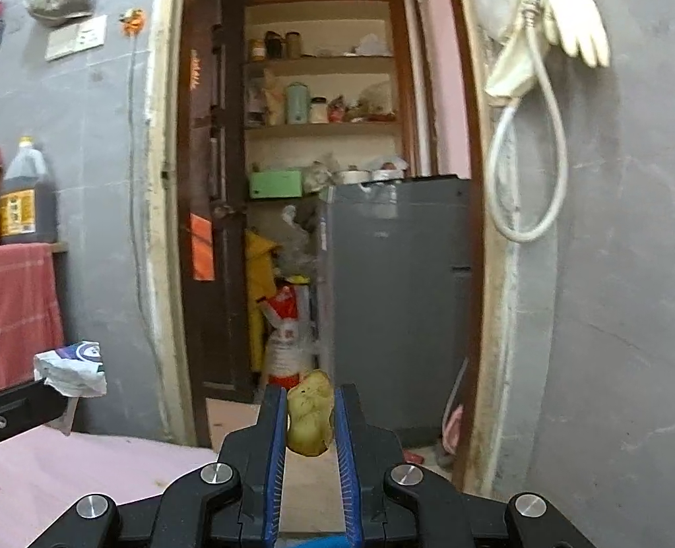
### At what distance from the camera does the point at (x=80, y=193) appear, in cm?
74.5 cm.

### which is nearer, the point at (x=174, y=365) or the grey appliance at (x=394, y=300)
Looks like the point at (x=174, y=365).

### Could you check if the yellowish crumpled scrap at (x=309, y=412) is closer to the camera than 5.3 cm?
no

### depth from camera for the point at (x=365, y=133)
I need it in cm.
205.4 cm, roughly.

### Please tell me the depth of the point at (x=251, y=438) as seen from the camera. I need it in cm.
Close to 9.3 cm.

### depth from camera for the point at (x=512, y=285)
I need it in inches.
Looks like 31.2 in.

